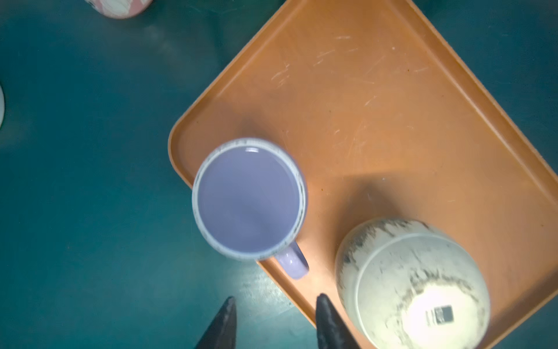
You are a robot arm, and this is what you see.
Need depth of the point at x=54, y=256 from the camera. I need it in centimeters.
Close to 22.8 centimeters.
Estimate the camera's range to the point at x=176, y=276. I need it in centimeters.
Maybe 22.3 centimeters.
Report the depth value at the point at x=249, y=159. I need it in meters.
The point at x=249, y=159 sits about 0.122 meters away.
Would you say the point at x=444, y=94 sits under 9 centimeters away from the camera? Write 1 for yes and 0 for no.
0
